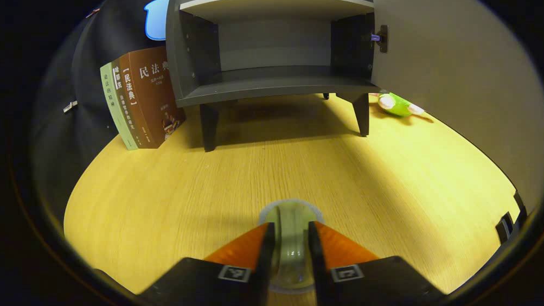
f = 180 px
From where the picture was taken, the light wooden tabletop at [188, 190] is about 25.7 cm away.
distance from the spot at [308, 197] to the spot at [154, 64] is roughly 47.3 cm
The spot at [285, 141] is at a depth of 34.9 cm.
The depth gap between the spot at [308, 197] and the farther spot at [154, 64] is 6.8 cm.
